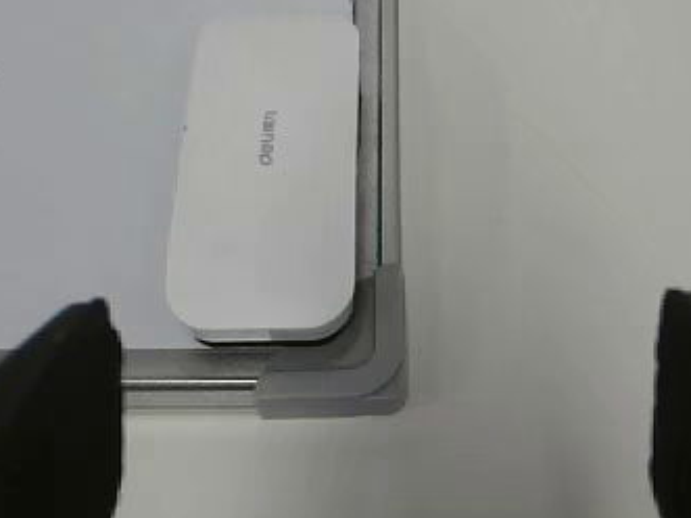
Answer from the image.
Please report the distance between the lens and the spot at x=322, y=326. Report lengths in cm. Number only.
30.9

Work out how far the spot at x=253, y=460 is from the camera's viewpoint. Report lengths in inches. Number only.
12.5

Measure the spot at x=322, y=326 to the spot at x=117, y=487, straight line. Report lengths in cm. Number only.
18.7

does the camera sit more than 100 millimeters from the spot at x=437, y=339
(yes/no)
yes

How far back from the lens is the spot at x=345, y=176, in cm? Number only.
34.3

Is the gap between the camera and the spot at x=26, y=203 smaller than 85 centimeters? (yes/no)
yes

